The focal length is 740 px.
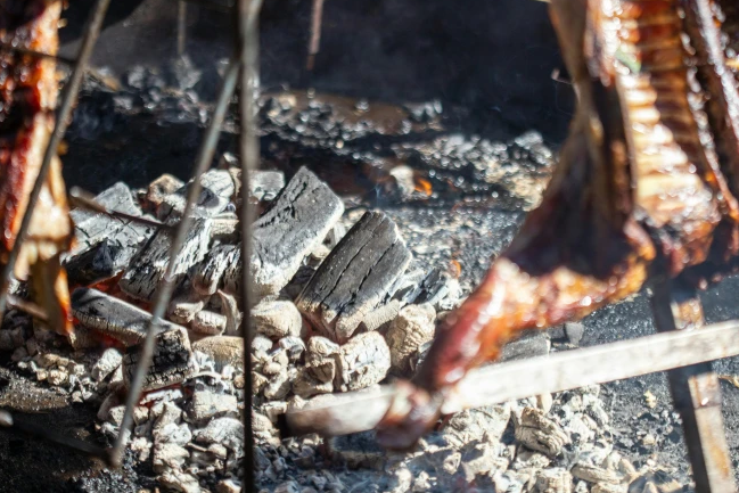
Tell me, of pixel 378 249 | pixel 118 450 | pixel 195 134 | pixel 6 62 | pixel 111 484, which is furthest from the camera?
pixel 195 134

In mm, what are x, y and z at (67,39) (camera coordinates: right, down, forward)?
(-2509, -1724, 6237)

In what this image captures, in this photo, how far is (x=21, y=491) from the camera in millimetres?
3111

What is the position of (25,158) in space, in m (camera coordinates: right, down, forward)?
(-1.07, -0.27, 2.33)

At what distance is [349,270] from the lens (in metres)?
3.96

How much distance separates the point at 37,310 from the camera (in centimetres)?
243

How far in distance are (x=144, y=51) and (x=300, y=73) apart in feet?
4.49

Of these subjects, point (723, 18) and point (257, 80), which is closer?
point (723, 18)

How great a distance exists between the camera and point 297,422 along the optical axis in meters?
2.06

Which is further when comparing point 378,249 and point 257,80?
point 257,80

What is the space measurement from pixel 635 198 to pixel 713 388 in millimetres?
982

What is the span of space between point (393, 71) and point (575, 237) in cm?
477

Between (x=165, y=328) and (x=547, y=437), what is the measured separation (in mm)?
1896

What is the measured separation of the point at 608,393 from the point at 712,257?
1.47 metres

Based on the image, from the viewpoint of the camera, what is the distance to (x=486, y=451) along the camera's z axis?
135 inches

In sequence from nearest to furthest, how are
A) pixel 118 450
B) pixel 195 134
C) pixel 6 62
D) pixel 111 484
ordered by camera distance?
pixel 118 450 < pixel 6 62 < pixel 111 484 < pixel 195 134

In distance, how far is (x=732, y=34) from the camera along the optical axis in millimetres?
2703

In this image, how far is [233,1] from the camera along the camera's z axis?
166cm

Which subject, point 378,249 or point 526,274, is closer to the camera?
point 526,274

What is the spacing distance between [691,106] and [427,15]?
15.3 ft

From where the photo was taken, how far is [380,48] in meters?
6.78

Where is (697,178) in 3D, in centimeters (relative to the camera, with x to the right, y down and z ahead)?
(105, -22, 236)

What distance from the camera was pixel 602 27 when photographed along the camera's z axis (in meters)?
2.14
